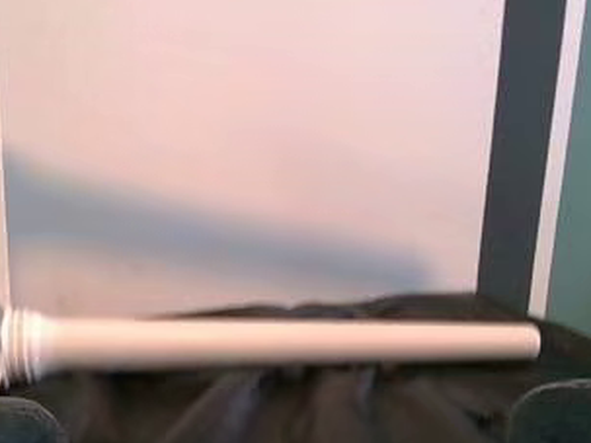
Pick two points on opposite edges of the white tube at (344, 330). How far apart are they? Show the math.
True size ~ 35.5 cm
Opposite edges: (0, 344), (530, 323)
Size in pixels = sqrt((530 - 0)**2 + (344 - 323)**2) = 530 px
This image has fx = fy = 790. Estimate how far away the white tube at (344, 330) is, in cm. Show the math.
Distance = focal length * true size / size in pixels = 790 * 35.5 / 530 = 52.9 cm
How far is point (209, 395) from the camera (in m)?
0.468
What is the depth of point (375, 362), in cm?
51.3
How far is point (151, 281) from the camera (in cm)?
77.8
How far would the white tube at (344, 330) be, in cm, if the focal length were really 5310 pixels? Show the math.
Distance = focal length * true size / size in pixels = 5310 * 35.5 / 530 = 355.7 cm
